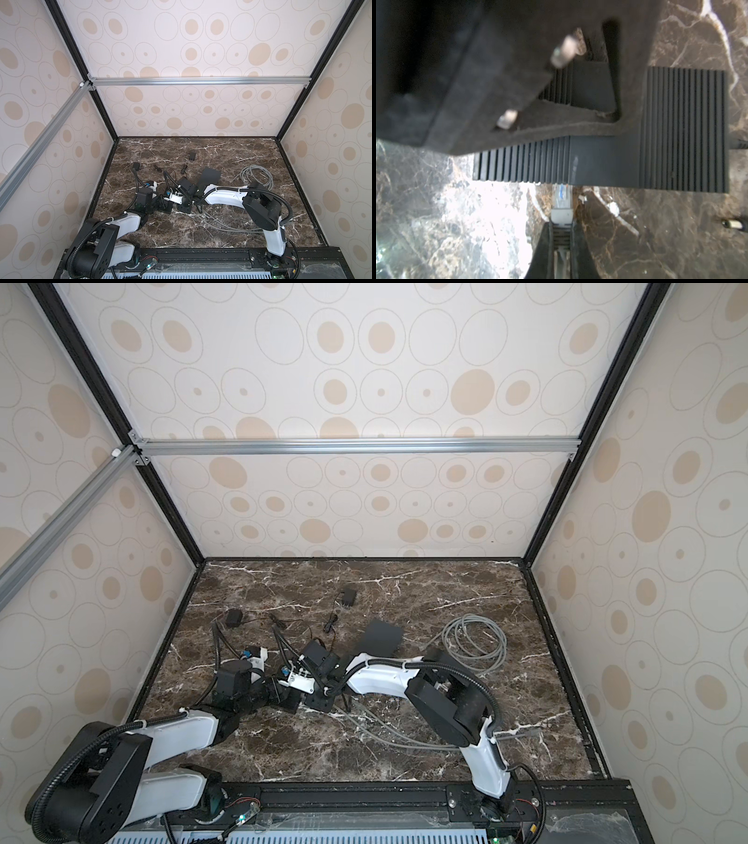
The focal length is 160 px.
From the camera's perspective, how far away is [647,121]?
0.280ft

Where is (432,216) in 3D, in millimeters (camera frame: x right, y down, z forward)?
(-88, 49, 106)

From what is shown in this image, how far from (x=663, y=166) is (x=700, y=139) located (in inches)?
1.00

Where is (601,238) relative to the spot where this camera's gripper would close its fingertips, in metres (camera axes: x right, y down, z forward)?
(0.029, 0.015, 0.014)

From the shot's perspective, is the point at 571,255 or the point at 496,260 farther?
the point at 496,260

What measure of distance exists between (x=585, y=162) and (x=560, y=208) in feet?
0.10

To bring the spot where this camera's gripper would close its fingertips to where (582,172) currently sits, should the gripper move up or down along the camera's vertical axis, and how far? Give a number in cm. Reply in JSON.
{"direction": "up", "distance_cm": 3.3}

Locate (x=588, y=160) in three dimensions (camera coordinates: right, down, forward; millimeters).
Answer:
(14, 10, 84)

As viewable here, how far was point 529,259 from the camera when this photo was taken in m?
0.11

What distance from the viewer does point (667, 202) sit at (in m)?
0.11

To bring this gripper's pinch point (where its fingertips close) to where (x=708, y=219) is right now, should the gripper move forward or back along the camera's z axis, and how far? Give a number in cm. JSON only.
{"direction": "forward", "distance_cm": 1.7}

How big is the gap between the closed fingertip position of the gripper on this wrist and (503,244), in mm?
44

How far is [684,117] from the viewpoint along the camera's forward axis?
0.09 meters

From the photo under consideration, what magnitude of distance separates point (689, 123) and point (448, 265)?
170mm

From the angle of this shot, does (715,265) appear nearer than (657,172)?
No

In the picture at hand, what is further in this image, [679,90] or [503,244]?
[503,244]

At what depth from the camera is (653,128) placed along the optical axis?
0.279ft

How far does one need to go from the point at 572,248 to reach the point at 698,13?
0.580 ft

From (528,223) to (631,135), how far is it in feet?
0.28

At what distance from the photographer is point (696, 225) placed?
112mm

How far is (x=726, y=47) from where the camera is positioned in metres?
0.12

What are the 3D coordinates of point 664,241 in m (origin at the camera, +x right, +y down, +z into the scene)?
(0.072, 0.067, 0.110)

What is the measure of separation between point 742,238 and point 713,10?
0.16 meters

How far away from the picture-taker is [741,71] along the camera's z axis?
0.12 metres

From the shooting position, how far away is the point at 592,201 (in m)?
0.11
